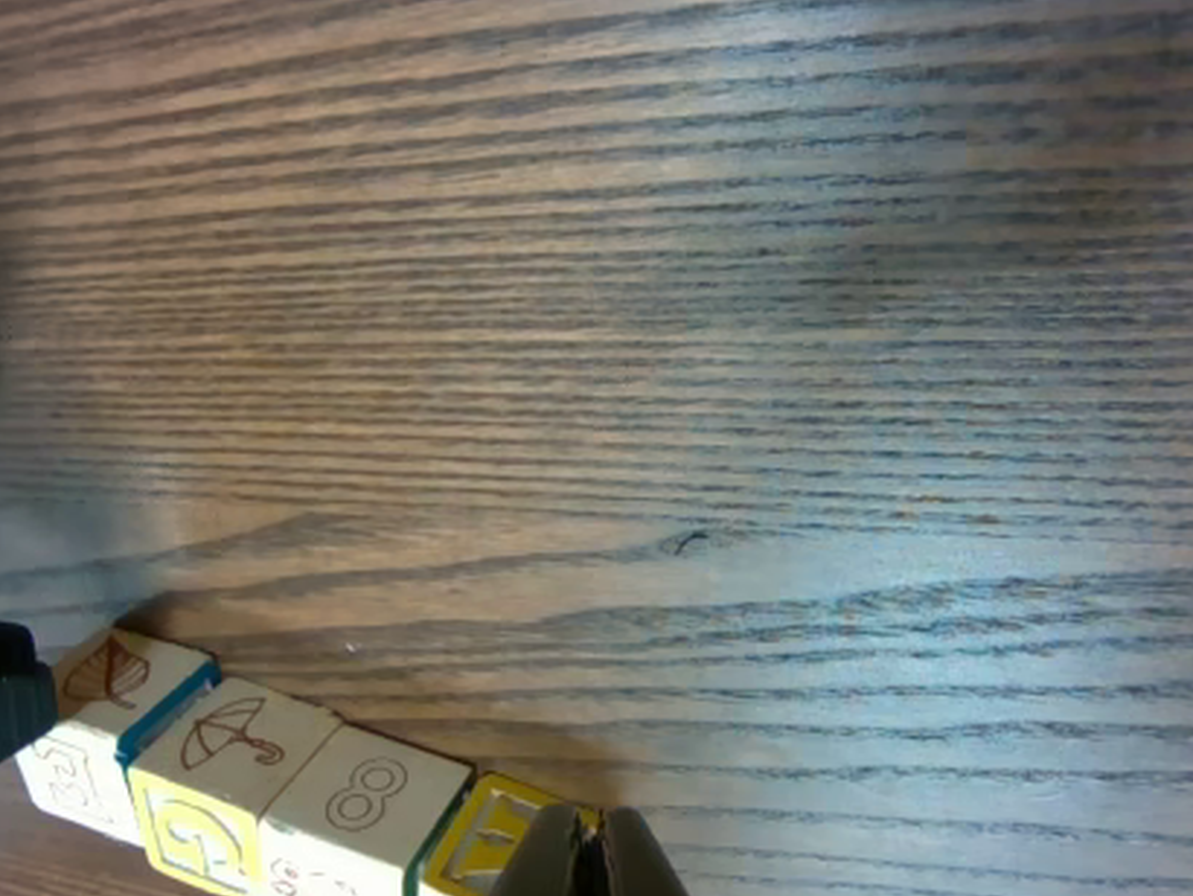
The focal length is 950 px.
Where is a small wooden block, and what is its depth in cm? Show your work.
Position in the image: (228, 757)
Edges: (180, 880), (258, 688)
Apparent size = sqrt((258 - 180)**2 + (880 - 688)**2) = 207 px
Real size ~ 4.1 cm
Distance from the camera = focal length * real size / apparent size = 950 * 4.1 / 207 = 18.8 cm
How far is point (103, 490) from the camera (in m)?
0.193
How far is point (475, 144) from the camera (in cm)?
13.3
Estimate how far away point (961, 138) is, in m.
0.112
